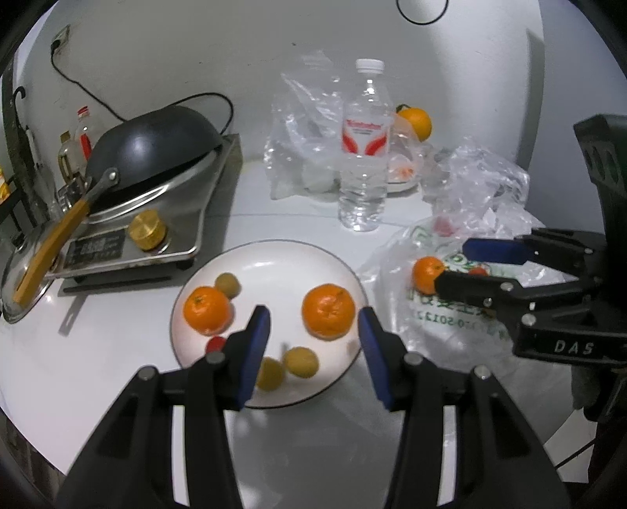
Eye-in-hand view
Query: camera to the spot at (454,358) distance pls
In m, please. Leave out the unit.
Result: 0.178
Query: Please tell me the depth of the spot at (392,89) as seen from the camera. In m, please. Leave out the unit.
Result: 0.489
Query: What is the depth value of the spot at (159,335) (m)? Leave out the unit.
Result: 0.205
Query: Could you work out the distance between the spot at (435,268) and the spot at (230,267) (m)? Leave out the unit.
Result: 0.215
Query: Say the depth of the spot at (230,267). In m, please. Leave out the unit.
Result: 0.248
